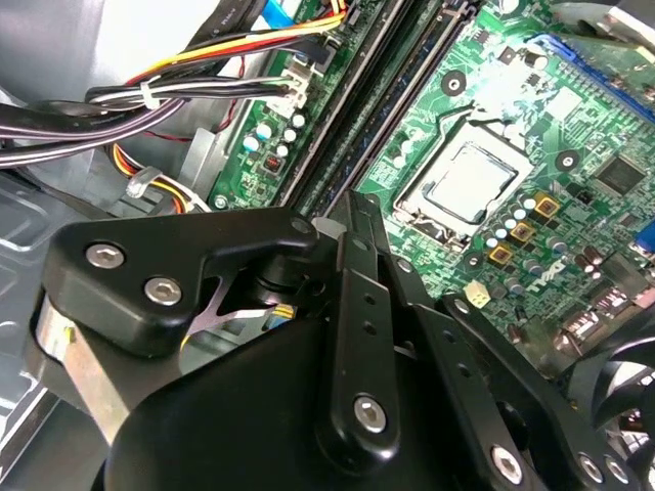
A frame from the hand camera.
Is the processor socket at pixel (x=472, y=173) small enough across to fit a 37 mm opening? No
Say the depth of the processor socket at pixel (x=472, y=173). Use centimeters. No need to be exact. Its depth is about 21 cm.
